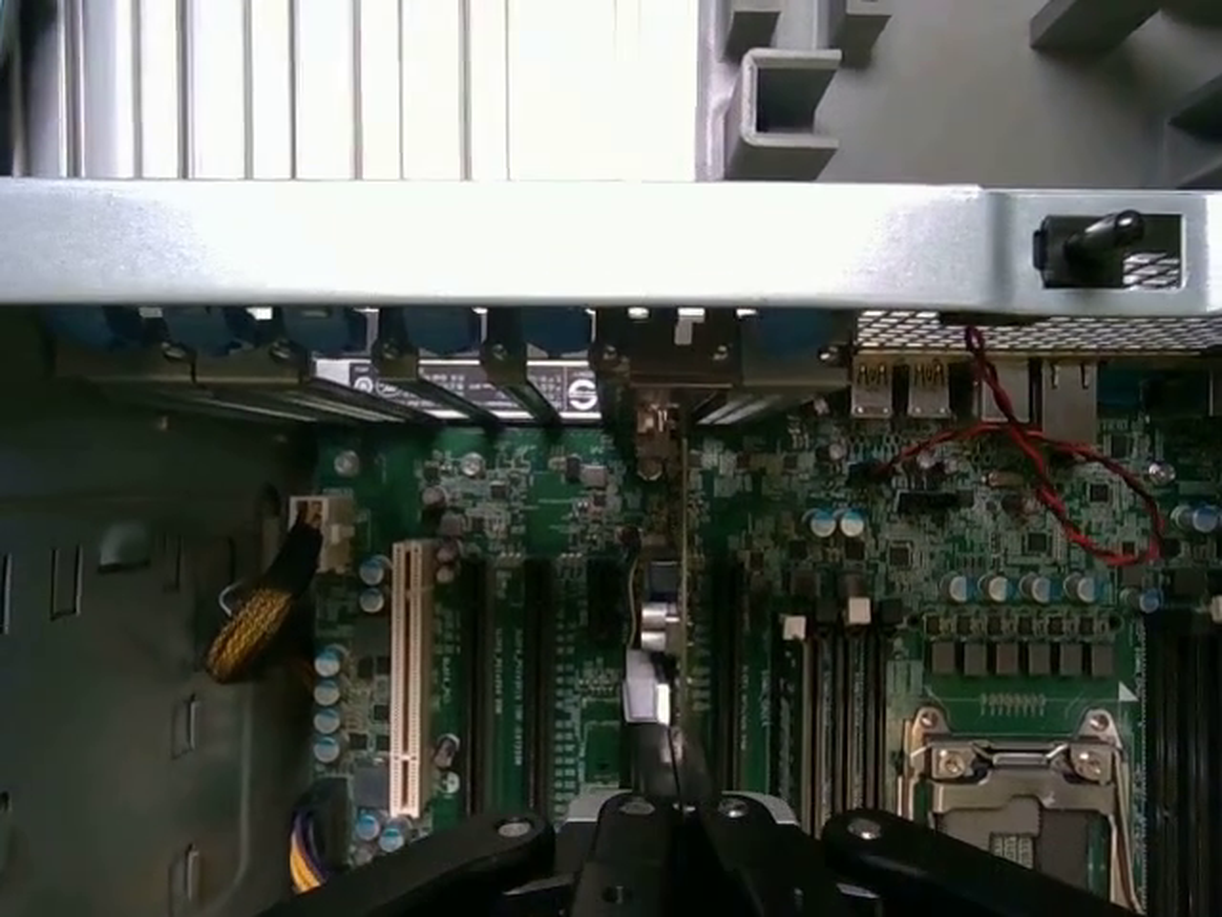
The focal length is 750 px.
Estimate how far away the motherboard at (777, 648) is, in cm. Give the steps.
Actual size ≈ 27.6 cm
Edge pixels: (316, 640), (1147, 655)
Apparent size = √((1147 - 316)² + (655 - 640)²) = 831 px
Distance = focal length × actual size / apparent size = 750 × 27.6 / 831 = 24.9 cm
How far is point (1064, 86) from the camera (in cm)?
26.3
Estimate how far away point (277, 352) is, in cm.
13.9
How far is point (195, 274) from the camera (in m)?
0.099
